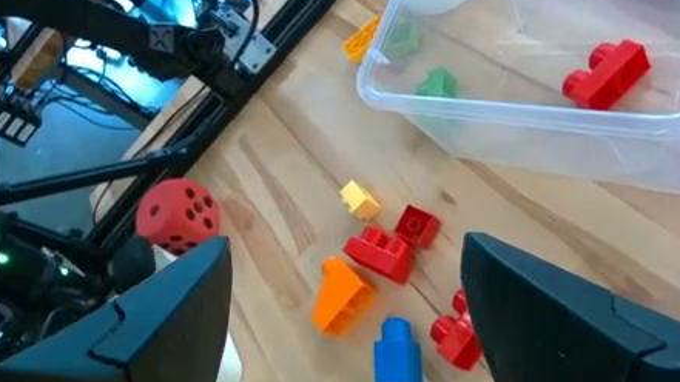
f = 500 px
In this image, is the surface at (13, 63) over 64 centimetres away from the camera? (Y/N) Answer: Y
Depth estimate for the surface at (472, 247), please. Use a full sentence. Answer: Along the camera's viewing axis, the surface at (472, 247) is 10.4 centimetres out.
Does the surface at (461, 77) lie farther from the camera than the surface at (60, 83)? (Y/N) Answer: N
What's the 3D distance the surface at (461, 77) to the surface at (13, 63)? Use a full sentence. Answer: The actual distance between the surface at (461, 77) and the surface at (13, 63) is close to 156.5 centimetres.
